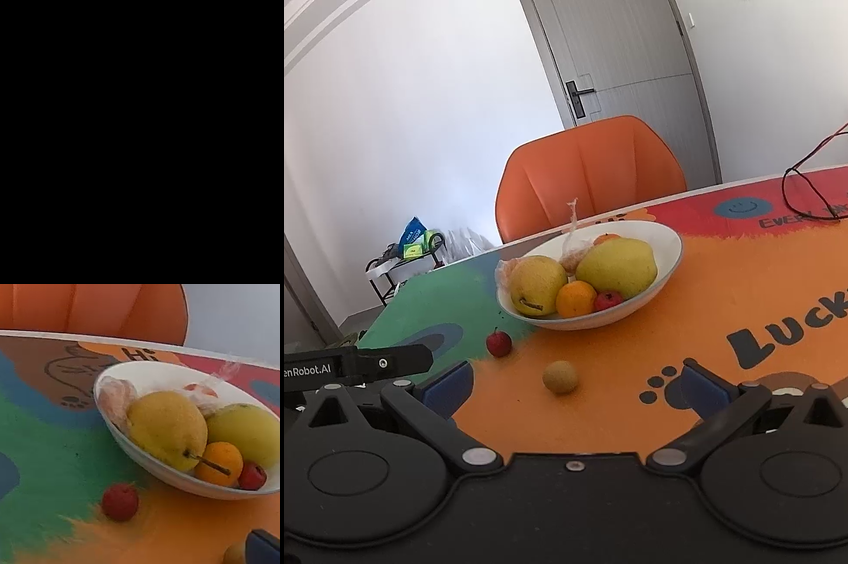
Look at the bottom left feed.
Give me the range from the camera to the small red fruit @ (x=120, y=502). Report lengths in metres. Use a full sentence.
The z-distance from the camera to the small red fruit @ (x=120, y=502) is 0.251 m.

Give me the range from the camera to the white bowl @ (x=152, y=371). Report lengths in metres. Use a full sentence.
The z-distance from the camera to the white bowl @ (x=152, y=371) is 0.394 m.

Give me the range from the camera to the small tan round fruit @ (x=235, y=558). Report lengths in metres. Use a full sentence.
The z-distance from the camera to the small tan round fruit @ (x=235, y=558) is 0.233 m.

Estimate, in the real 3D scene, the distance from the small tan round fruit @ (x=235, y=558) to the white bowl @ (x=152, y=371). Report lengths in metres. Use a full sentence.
The actual distance between the small tan round fruit @ (x=235, y=558) and the white bowl @ (x=152, y=371) is close to 0.226 m.

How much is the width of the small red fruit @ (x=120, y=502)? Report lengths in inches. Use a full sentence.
The small red fruit @ (x=120, y=502) is approximately 1.0 in in width.

